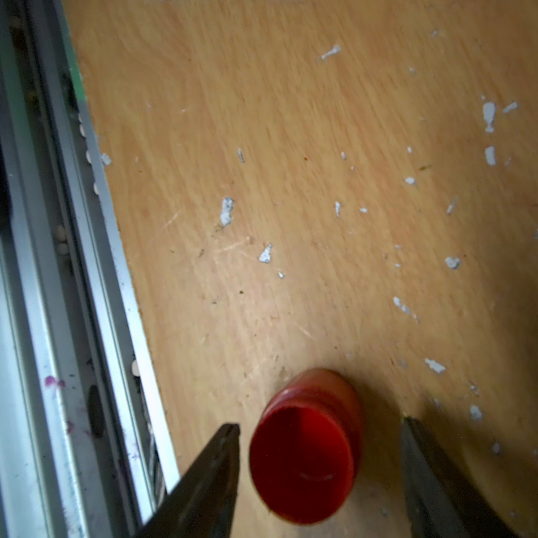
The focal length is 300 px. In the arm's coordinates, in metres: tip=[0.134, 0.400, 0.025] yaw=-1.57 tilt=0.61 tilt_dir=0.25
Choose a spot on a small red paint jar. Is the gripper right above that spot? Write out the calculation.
Small red paint jar: pixel (323, 404)
Going straight down, the gripper lands at: (322, 416)
Offset right in the picture ≈ 0.004 m
Offset up in the picture ≈ 0.012 m
Picture right, in the arm's axes = (cos(yaw), sin(yaw)) = (cos(-1.57), sin(-1.57)) = (0.001, -1.000)
Picture up, in the arm's axes = (-sin(yaw), cos(yaw)) = (1.000, 0.001)
Move = offset right × picture right + offset up × picture up = 0.004 × (0.001, -1.000) + 0.012 × (1.000, 0.001) = (0.012, -0.004) m
New position = tip + move = (0.134, 0.400) + (0.012, -0.004) = (0.146, 0.396) m
Distance to move = √(0.012² + (-0.004)²) = 0.013 m
Lined up (within 0.02 m)? 0.013 < 0.02, so yes
